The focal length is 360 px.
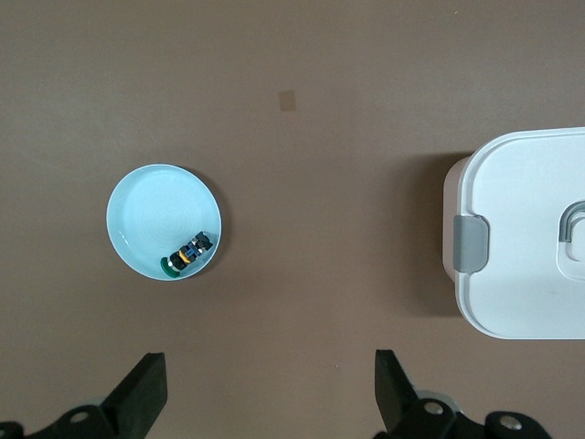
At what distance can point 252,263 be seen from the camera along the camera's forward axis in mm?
570

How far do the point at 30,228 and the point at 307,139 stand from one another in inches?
19.07

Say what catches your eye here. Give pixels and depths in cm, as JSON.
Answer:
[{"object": "green-yellow cap", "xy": [187, 255], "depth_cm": 53.5}, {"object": "white box", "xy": [521, 238], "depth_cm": 38.5}, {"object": "blue plate", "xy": [146, 215], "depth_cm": 56.9}]

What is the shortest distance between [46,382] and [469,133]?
83.0 cm

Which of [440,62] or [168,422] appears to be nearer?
[440,62]

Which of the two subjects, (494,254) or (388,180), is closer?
(494,254)

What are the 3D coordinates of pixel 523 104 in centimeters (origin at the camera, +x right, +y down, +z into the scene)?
(32.6, -17.0, 50.2)

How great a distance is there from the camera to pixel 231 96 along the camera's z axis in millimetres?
529

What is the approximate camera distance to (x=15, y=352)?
0.630 m

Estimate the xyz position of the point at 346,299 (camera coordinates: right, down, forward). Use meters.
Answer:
(0.083, 0.122, 0.569)

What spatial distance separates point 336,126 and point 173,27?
282 mm

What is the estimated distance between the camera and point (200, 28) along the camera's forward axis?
51.6 cm

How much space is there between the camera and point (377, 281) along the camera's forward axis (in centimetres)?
56.0

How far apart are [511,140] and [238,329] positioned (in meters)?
0.473

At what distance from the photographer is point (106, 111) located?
1.791ft

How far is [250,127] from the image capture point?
53.4 centimetres

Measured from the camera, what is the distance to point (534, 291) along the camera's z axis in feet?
1.290

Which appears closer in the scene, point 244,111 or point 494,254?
point 494,254
